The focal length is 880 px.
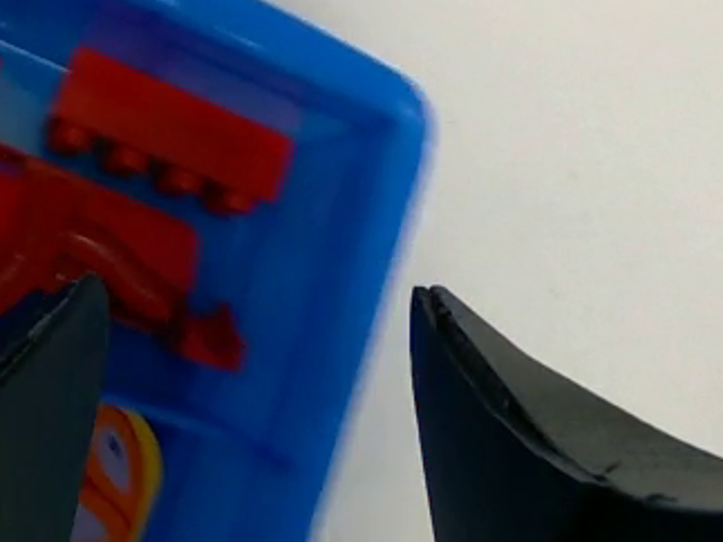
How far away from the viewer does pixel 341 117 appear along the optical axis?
8.33 inches

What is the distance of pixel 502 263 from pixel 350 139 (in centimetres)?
11.7

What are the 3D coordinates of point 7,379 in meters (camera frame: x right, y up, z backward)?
(-0.040, -0.012, -0.098)

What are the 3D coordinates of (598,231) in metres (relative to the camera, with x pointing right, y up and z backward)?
(0.089, 0.015, -0.338)

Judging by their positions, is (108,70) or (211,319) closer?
(108,70)

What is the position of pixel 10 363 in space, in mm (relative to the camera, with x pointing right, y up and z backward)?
(-42, -11, -102)

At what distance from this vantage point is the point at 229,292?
260 mm

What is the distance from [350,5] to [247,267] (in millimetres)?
99

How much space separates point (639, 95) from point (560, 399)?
27.6 cm

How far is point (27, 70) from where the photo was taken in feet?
0.770

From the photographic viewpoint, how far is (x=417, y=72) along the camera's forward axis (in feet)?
0.989

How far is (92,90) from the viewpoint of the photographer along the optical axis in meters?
0.216

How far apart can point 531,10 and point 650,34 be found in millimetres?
58

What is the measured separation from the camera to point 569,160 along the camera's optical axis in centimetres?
33.1

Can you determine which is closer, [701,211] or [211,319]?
[211,319]

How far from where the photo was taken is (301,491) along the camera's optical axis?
0.191 metres

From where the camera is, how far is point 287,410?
0.657 ft

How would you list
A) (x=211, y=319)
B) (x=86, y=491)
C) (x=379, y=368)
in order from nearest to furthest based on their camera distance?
(x=86, y=491), (x=211, y=319), (x=379, y=368)

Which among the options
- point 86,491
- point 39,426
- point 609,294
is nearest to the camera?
point 39,426

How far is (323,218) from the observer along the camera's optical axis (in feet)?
0.718

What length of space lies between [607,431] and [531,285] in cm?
23.8

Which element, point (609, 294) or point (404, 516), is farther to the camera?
point (609, 294)

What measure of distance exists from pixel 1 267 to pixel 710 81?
29.0cm
